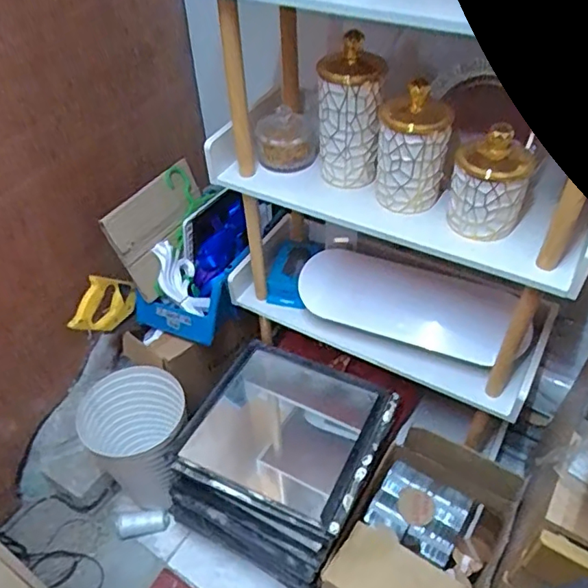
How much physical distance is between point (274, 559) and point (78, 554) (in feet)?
1.692

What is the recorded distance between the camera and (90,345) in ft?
4.634

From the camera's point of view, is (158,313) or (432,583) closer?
(432,583)

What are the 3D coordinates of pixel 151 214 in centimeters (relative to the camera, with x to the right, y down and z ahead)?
(-31.8, -17.8, 122.6)

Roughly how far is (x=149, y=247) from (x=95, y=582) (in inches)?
29.68

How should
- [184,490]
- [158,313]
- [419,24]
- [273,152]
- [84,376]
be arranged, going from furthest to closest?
[84,376] → [158,313] → [184,490] → [273,152] → [419,24]

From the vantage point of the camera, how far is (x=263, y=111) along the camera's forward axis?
1.134m

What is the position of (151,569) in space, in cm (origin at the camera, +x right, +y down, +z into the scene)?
(-31.7, 61.5, 122.7)

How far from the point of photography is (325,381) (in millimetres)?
1172

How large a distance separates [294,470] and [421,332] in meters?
0.595

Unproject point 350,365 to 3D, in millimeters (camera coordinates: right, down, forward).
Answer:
(129, 164, 1259)

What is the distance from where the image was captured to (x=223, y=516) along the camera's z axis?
1.079 m

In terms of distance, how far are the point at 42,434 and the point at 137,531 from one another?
333 millimetres

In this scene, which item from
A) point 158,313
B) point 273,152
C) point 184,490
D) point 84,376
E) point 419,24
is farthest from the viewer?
point 84,376

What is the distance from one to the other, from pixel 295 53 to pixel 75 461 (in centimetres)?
104.3

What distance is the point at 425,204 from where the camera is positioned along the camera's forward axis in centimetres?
88.0

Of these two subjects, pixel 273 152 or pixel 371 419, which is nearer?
pixel 273 152

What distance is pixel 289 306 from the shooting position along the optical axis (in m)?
1.180

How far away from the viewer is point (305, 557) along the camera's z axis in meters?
1.002

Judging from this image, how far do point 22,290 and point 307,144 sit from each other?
0.686 m

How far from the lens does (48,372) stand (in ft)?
4.320

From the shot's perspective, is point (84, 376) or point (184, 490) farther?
point (84, 376)

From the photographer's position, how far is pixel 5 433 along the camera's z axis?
1225 millimetres
